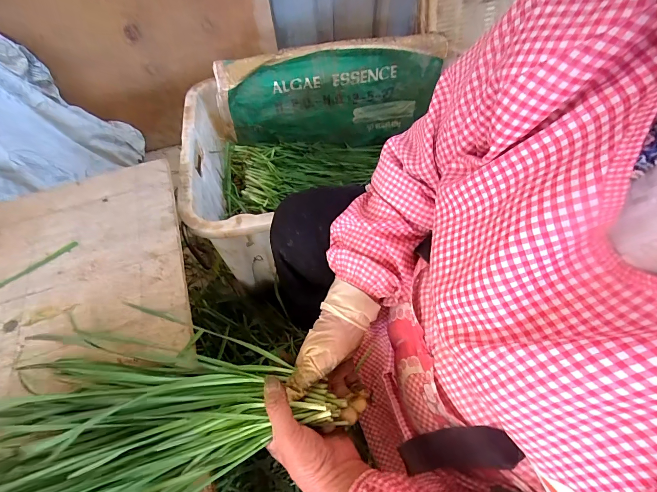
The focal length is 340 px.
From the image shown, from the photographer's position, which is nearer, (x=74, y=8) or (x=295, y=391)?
(x=295, y=391)

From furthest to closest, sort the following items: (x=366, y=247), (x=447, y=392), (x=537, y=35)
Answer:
(x=366, y=247)
(x=447, y=392)
(x=537, y=35)

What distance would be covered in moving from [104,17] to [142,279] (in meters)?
0.841

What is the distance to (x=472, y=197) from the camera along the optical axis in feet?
0.775

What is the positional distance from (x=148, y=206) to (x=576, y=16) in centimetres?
54.8

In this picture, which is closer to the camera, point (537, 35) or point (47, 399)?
point (537, 35)

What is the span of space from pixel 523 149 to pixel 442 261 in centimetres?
8.9

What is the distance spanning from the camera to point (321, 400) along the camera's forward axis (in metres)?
0.339

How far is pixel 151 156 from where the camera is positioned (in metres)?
1.214

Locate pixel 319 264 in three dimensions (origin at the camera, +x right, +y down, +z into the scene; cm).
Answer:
(-1.2, 2.3, 43.3)

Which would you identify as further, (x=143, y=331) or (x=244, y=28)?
(x=244, y=28)

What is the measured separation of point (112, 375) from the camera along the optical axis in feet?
1.265

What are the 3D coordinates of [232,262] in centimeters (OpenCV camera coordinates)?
(-18.2, 3.1, 64.8)

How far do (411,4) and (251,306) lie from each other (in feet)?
3.705

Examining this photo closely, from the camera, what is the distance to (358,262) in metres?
0.362

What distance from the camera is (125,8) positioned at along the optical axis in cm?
87.8

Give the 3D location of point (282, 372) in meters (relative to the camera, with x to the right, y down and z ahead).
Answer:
(-0.048, 0.133, 0.358)

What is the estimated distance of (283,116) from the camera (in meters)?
0.873

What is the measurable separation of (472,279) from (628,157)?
0.309ft

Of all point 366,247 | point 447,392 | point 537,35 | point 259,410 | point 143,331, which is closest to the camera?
point 537,35

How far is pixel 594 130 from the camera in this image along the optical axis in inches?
6.81

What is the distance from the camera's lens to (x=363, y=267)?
0.360 m

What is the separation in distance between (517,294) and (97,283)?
0.502 m
